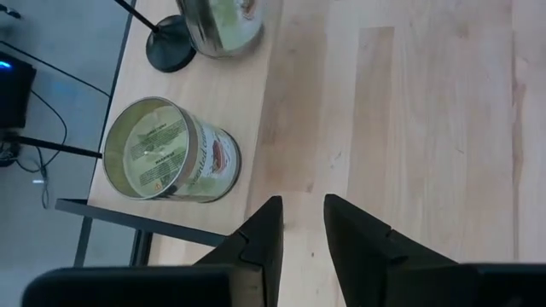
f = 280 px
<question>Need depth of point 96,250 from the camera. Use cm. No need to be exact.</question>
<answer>~153 cm</answer>
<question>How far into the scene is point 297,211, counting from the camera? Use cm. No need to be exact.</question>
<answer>~39 cm</answer>
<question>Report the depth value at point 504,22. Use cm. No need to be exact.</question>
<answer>~36 cm</answer>
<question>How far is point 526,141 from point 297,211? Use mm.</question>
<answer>~293 mm</answer>
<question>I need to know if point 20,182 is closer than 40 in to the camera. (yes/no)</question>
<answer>no</answer>
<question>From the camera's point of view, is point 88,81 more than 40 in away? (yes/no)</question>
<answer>yes</answer>
